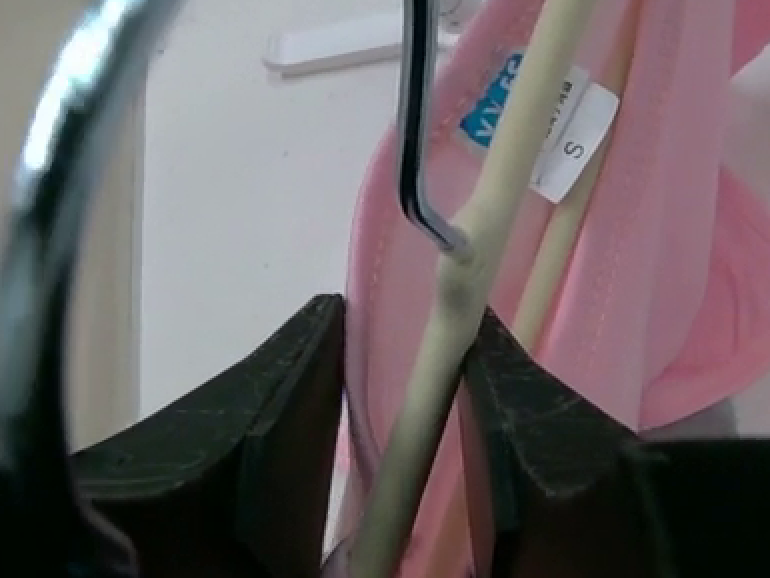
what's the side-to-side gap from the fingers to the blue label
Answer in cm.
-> 1.6 centimeters right.
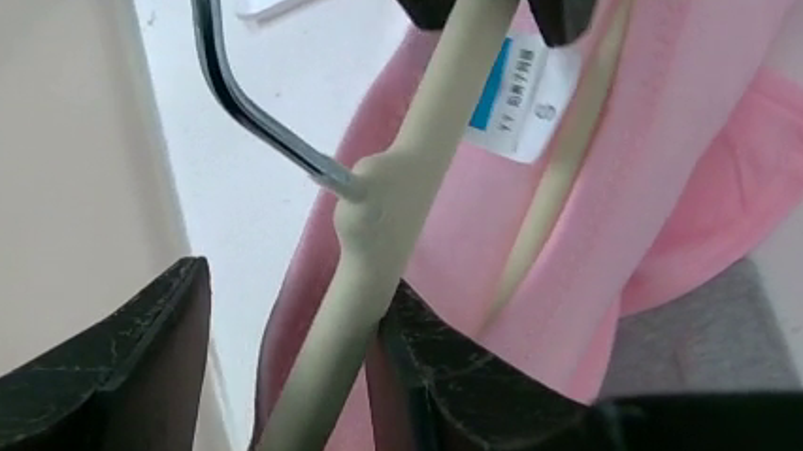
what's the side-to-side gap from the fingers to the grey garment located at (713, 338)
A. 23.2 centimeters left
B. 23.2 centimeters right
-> B
